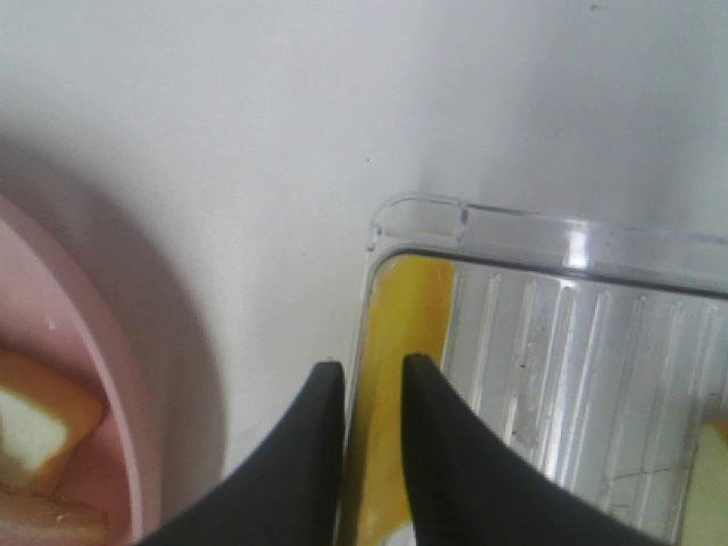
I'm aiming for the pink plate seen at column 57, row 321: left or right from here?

Left.

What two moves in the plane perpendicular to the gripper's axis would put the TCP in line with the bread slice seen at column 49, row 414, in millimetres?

87mm to the left; 27mm down.

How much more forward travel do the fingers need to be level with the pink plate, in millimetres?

~58mm.

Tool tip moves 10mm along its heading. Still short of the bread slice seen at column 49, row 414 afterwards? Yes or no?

Yes.

